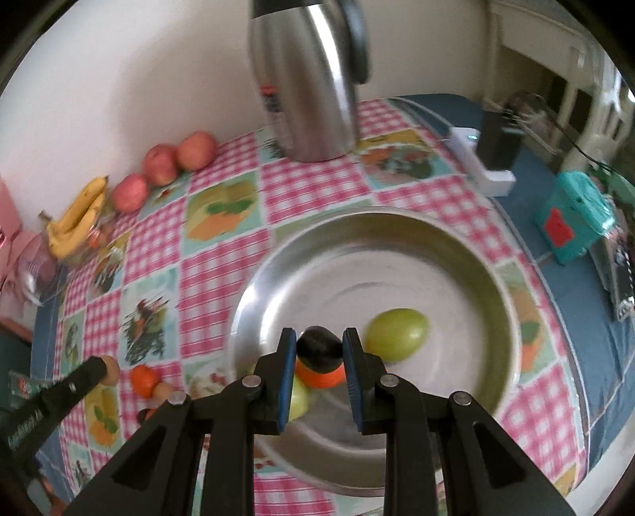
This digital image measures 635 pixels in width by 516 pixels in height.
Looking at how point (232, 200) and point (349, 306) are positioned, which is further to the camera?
point (232, 200)

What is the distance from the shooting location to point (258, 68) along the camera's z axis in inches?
8.00

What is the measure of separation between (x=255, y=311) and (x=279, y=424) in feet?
0.47

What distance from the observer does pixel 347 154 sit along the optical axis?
30.3cm

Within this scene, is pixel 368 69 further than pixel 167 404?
Yes

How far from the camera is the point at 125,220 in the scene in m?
0.36

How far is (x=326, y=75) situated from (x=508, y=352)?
12.61 inches

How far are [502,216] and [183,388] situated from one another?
1.302ft

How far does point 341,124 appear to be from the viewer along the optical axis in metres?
0.27

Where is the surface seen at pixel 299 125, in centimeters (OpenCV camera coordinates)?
(-2.2, -18.2, 26.0)

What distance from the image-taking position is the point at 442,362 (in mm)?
172

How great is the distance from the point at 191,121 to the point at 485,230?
1.584 ft

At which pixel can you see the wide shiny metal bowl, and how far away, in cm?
(465, 246), 17.9 cm

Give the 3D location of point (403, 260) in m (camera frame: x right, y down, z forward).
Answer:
(0.080, -0.012, 0.216)

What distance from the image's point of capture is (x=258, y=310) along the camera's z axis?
20.5cm

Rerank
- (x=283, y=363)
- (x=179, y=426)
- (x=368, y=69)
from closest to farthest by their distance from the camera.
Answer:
(x=179, y=426) < (x=283, y=363) < (x=368, y=69)

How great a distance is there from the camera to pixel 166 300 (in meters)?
0.25

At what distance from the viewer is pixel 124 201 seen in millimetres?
324

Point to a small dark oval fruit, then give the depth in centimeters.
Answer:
(319,349), 12.2 centimeters

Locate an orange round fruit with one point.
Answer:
(319, 379)

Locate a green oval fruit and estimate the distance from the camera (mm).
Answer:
(396, 335), 159 mm
